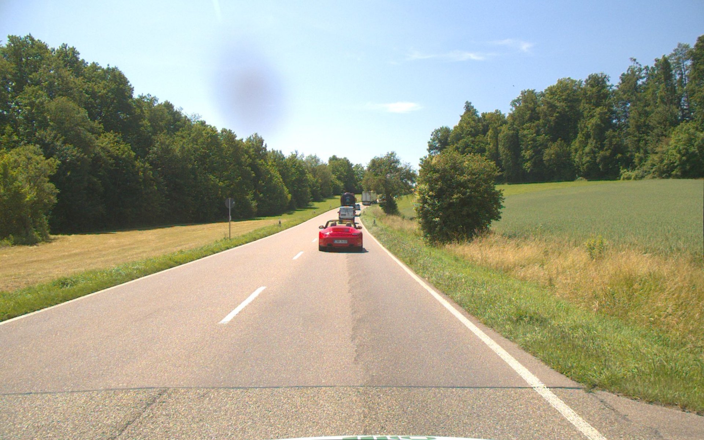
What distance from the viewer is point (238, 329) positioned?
316 inches

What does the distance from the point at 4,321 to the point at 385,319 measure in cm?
598

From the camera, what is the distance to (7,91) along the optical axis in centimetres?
7832

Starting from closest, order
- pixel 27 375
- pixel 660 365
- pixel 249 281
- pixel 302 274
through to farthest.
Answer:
1. pixel 660 365
2. pixel 27 375
3. pixel 249 281
4. pixel 302 274

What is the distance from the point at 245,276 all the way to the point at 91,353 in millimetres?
8262

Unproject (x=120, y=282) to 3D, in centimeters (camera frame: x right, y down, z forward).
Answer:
(-569, 151, 1418)

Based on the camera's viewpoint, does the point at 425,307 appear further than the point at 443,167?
No

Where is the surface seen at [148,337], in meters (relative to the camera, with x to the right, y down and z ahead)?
(-2.71, 1.49, 7.67)

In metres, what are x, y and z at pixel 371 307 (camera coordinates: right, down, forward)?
(0.24, 1.47, 10.05)

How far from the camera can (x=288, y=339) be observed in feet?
24.3

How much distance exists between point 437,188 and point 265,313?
25285mm

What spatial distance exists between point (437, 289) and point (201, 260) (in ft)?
37.3

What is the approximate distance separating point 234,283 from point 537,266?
30.8ft

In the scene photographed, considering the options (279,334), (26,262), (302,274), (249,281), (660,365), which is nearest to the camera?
(660,365)

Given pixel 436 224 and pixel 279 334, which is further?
pixel 436 224

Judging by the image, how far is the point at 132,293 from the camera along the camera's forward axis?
1229 cm

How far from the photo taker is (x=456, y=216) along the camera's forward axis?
112 feet

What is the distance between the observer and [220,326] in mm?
8249

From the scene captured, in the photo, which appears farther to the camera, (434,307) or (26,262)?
(26,262)

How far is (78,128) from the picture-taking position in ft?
257

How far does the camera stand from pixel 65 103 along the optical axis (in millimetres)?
79168

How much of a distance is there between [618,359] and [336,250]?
19.5 metres

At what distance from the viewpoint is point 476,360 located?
6.41m
